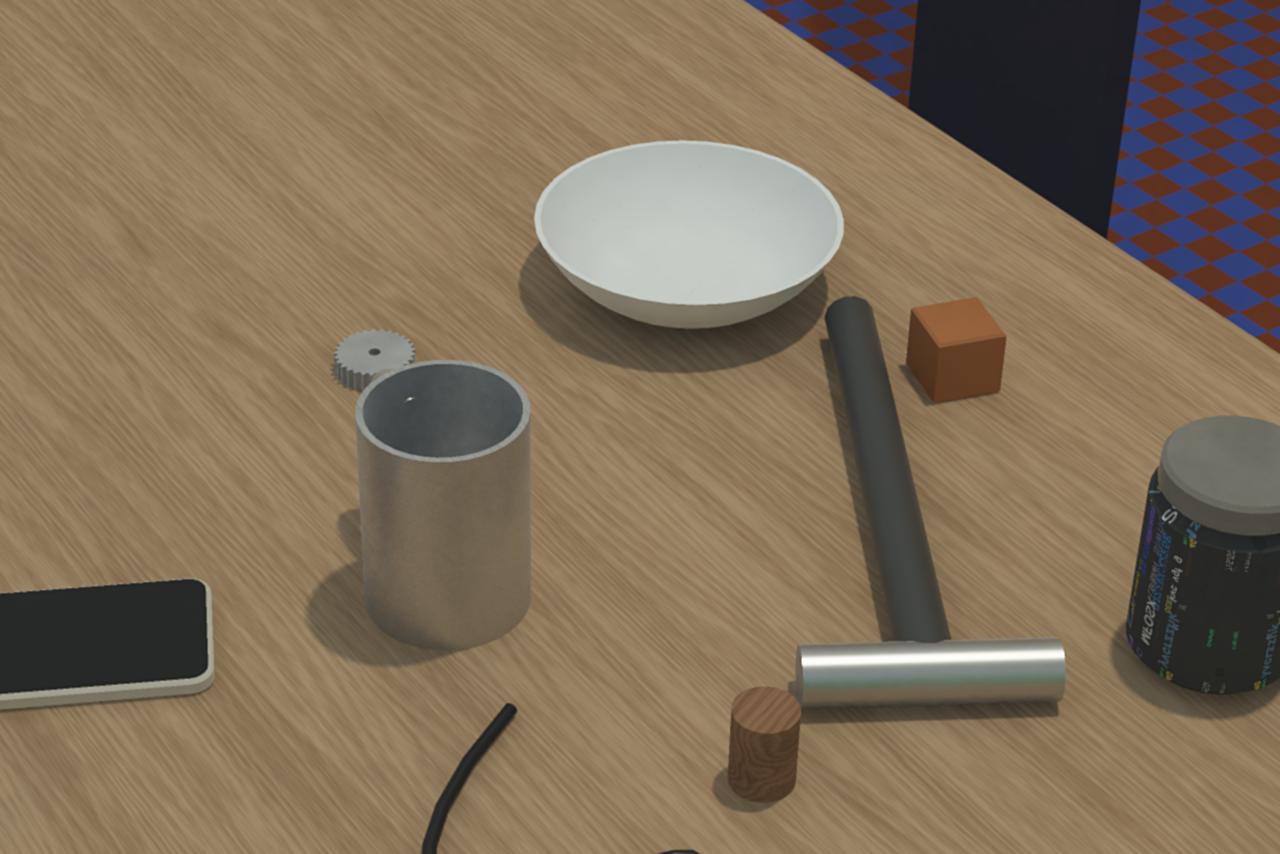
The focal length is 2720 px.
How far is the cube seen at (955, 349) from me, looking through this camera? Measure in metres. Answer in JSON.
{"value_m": 1.31}

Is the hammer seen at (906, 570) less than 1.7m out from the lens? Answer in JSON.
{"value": true}

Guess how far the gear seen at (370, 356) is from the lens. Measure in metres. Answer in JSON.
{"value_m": 1.33}

